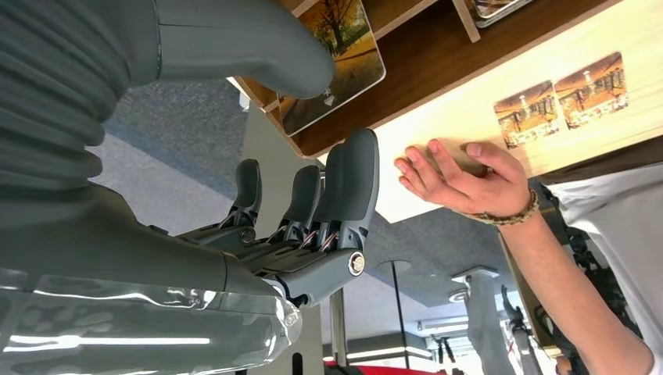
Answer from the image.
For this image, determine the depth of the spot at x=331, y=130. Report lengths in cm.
15.4cm
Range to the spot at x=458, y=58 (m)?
0.128m
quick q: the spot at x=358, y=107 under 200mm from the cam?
yes
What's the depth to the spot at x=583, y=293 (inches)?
16.9in
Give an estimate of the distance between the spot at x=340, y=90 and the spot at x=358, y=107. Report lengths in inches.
1.0in
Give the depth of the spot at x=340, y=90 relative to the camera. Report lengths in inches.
4.9in
